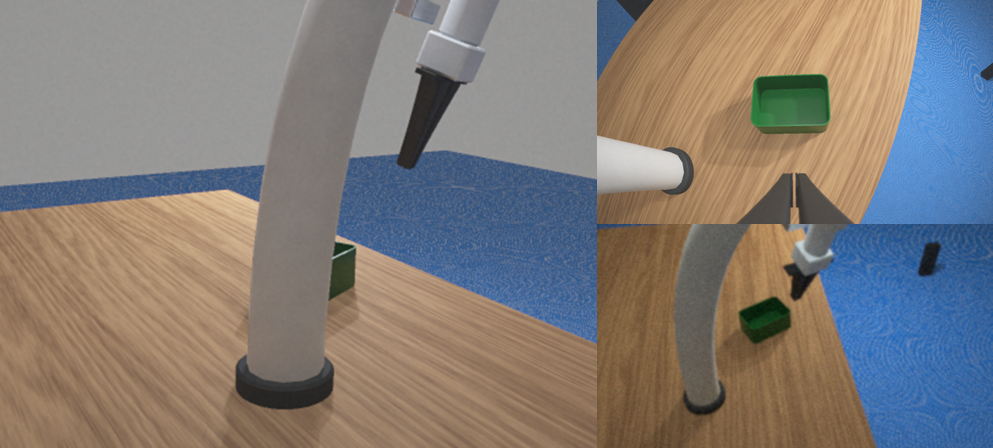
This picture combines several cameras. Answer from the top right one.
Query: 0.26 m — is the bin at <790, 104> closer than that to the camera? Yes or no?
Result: no
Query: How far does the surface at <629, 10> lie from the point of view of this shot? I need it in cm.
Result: 108.5
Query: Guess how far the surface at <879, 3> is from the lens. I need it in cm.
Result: 41.9
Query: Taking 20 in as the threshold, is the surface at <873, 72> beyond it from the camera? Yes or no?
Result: no
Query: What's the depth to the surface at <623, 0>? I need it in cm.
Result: 94.8
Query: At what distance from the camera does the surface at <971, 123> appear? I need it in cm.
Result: 96.8
